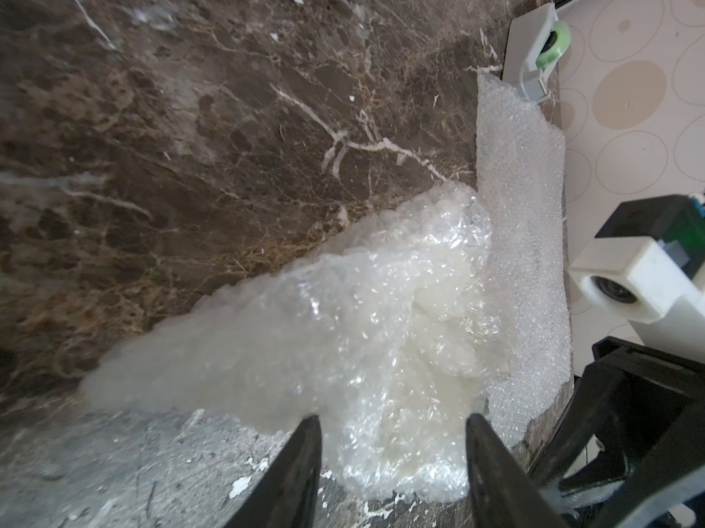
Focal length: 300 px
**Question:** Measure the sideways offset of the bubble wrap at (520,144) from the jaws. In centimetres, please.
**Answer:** 17.4 to the right

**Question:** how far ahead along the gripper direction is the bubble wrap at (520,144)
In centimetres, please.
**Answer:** 35.8

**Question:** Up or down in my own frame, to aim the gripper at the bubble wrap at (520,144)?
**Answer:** up

